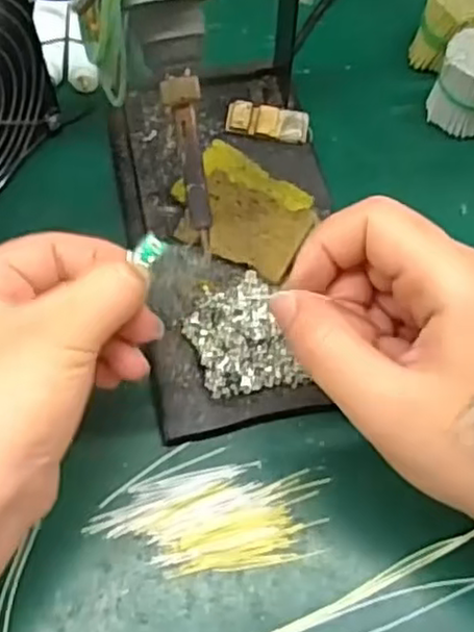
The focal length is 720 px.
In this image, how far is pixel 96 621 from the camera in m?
0.28

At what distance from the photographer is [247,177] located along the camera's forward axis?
0.35 meters

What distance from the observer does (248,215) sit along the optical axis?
33.5cm

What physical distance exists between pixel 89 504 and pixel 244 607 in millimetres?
75

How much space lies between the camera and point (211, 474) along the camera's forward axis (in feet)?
0.99

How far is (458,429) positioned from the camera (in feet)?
0.72

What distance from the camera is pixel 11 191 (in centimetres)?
36.0

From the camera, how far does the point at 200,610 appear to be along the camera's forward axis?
279 millimetres

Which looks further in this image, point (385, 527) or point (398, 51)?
point (398, 51)

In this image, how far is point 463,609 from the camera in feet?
0.92

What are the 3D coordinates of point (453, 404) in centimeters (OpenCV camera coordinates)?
(6.6, 2.7, 21.8)

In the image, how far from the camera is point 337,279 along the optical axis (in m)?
0.25

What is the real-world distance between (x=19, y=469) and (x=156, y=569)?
0.09 meters

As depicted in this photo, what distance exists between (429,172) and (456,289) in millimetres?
173

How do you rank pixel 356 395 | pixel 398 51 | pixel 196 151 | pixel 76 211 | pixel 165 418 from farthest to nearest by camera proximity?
pixel 398 51, pixel 76 211, pixel 165 418, pixel 196 151, pixel 356 395

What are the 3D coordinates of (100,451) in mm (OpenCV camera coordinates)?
(-58, 58, 305)

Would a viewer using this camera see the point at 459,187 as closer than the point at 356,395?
No

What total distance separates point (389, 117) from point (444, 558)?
0.23 meters

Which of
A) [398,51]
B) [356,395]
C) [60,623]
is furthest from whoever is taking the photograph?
[398,51]

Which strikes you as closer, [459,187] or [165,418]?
[165,418]

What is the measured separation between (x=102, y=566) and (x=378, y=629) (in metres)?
0.11

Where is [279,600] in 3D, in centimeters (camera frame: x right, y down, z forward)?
(1.7, 11.2, 28.2)

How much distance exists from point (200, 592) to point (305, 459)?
0.226ft
